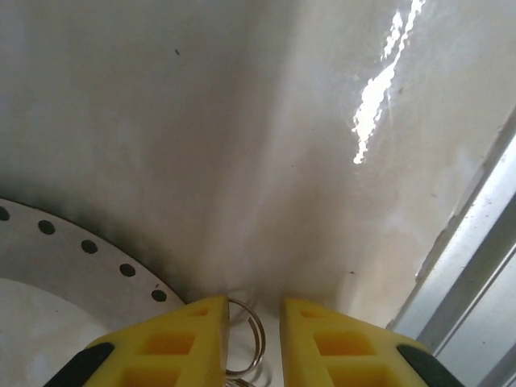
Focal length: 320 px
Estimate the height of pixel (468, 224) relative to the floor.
~0.000 m
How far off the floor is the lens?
~0.071 m
